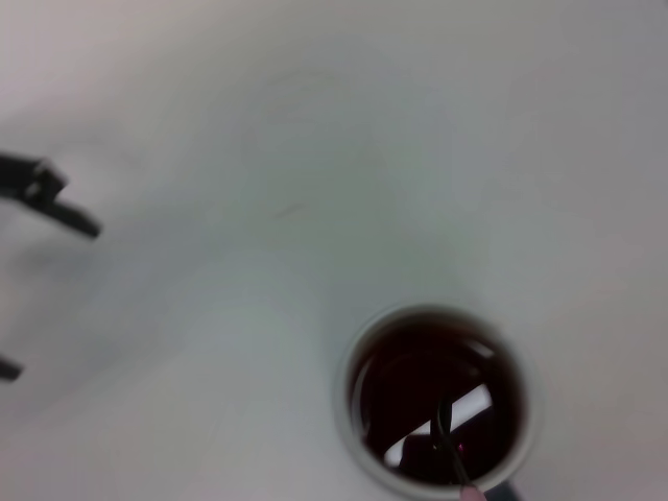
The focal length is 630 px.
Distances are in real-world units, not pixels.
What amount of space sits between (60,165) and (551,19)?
32.0cm

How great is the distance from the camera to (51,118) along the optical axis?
0.412 m

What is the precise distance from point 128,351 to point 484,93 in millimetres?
259

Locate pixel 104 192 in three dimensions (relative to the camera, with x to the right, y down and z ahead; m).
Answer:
(-0.146, -0.037, 0.393)

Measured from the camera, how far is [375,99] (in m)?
0.392

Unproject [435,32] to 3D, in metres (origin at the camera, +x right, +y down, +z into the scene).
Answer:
(0.060, -0.138, 0.401)

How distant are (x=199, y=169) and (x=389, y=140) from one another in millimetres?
118

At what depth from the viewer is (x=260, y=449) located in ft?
1.109

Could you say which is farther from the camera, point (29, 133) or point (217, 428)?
point (29, 133)

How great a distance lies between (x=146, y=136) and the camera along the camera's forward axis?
40.1 cm

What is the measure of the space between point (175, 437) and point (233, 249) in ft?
0.357

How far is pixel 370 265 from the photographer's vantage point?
36.1cm

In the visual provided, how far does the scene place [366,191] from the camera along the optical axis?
375 mm

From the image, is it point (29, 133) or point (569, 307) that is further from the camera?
point (29, 133)

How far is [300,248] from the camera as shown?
1.209ft

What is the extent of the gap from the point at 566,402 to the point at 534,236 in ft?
0.298

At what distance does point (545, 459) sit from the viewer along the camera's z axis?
0.321 meters

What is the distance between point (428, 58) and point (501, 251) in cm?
13.2

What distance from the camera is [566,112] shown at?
0.376 meters

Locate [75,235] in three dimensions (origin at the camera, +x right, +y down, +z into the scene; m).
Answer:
(-0.161, -0.010, 0.386)
